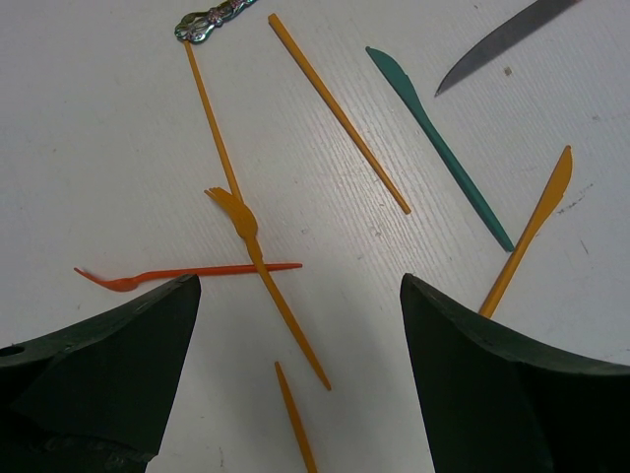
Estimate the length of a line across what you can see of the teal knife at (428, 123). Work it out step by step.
Actual size ≈ 18.2 cm
Edges: (377, 49), (512, 247)
Apparent size = sqrt((512 - 377)^2 + (247 - 49)^2) = 240 px
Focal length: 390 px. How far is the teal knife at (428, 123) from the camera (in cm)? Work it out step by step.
Depth = focal length * actual size / apparent size = 390 * 18.2 / 240 = 29.6 cm
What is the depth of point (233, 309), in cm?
30.3
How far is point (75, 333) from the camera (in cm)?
8.8
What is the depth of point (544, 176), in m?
0.285
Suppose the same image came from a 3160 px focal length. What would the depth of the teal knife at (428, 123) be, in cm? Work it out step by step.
Depth = focal length * actual size / apparent size = 3160 * 18.2 / 240 = 239.6 cm
